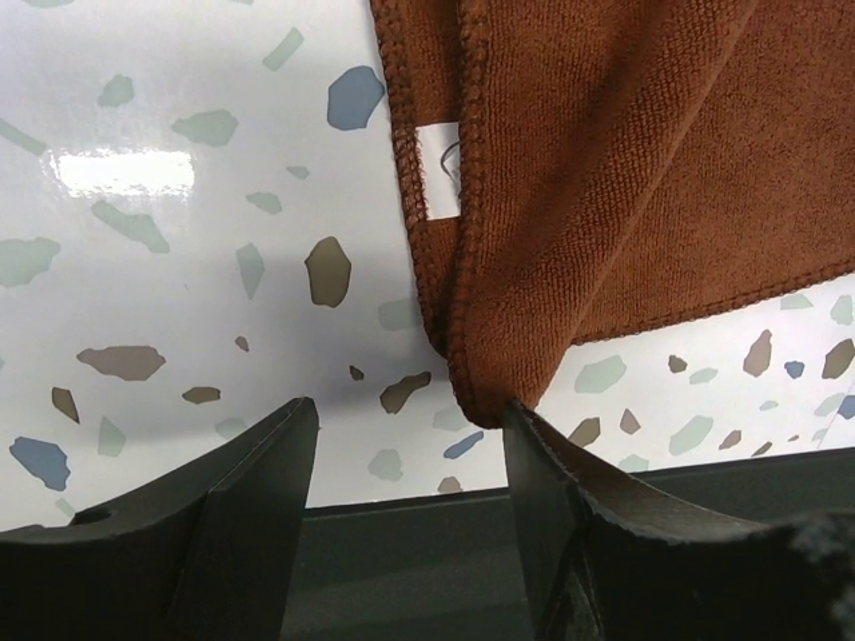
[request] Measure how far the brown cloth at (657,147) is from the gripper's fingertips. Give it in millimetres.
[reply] 94 millimeters
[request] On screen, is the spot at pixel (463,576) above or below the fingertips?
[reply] below
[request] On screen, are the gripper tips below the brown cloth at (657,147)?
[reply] yes
